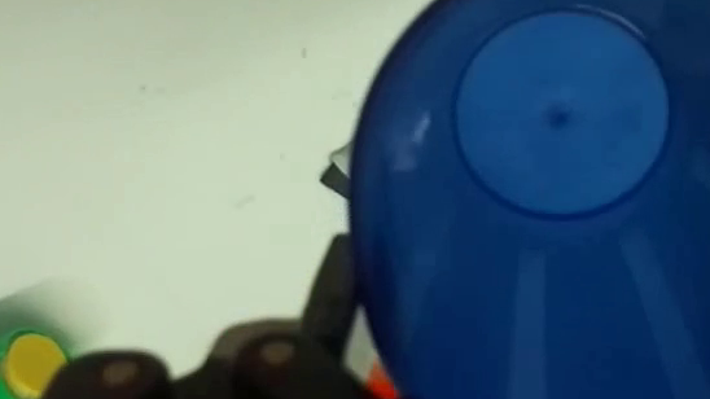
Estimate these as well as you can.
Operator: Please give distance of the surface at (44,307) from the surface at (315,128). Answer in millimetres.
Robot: about 140 millimetres
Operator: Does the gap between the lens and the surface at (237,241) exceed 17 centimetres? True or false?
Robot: true
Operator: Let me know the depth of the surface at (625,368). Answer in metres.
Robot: about 0.152 metres
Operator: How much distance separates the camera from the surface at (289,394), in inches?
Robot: about 4.4 inches
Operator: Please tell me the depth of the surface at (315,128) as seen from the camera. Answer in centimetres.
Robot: about 34.5 centimetres
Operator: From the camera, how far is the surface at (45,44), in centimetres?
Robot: about 34.2 centimetres
